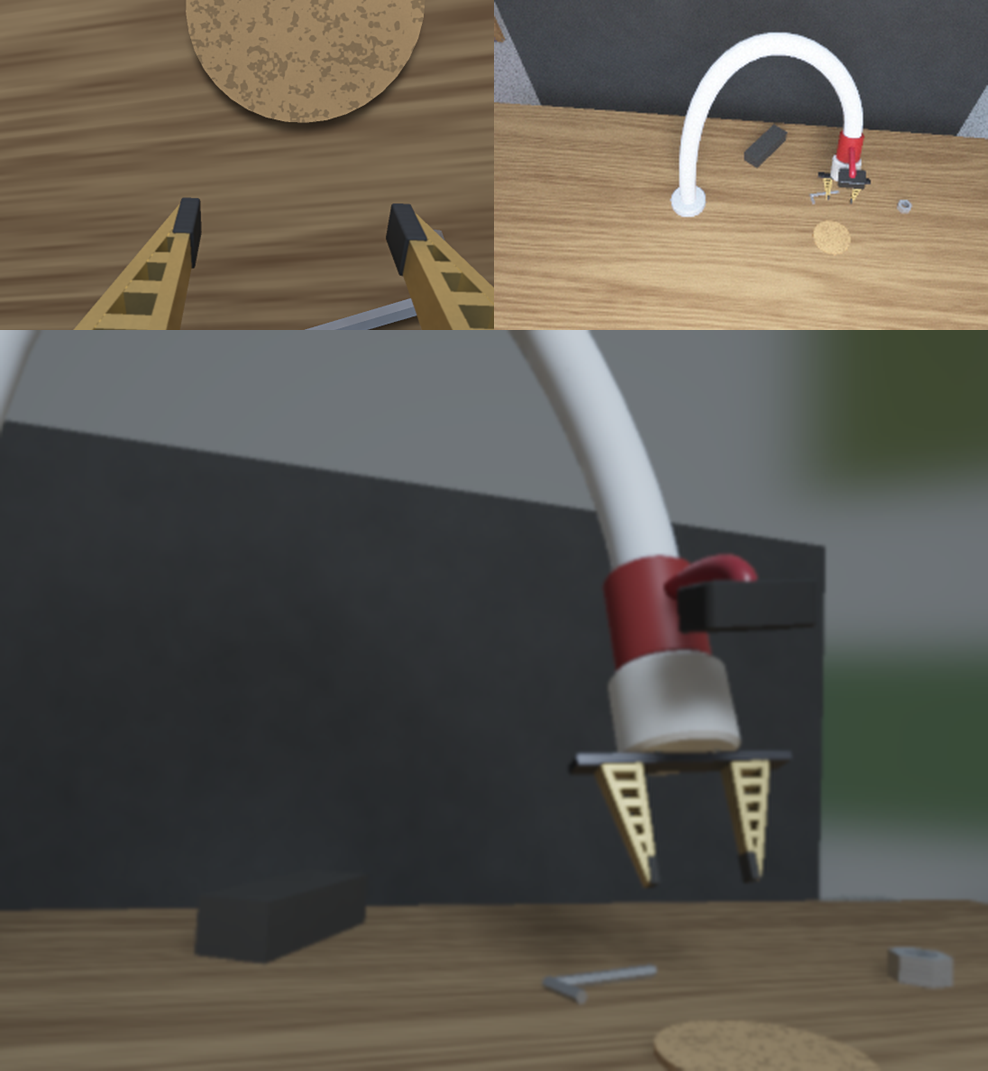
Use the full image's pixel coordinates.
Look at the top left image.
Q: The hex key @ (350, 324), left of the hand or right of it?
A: right
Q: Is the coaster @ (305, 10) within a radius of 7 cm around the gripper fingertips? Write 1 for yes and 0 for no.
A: 0
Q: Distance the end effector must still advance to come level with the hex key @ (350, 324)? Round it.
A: 3 cm
